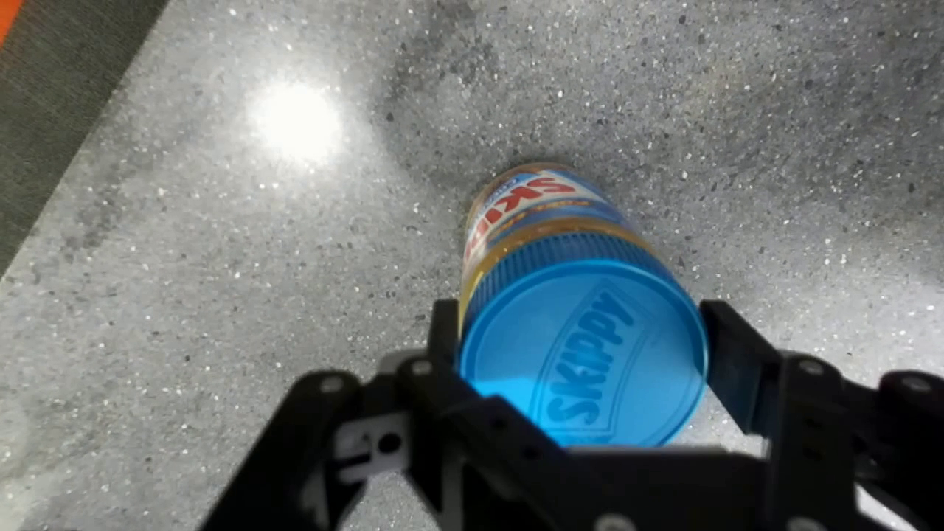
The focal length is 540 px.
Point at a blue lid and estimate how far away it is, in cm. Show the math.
Location: (585, 341)
Opposite edges: (487, 274), (695, 406)
Size in the image = √((695 − 487)² + (406 − 274)²) = 246 px
Real size ≈ 7.1 cm
Depth = focal length × real size ÷ size in the image = 540 × 7.1 ÷ 246 = 15.6 cm
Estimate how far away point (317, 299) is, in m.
0.286
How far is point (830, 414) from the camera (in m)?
0.096
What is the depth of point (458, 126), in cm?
25.3
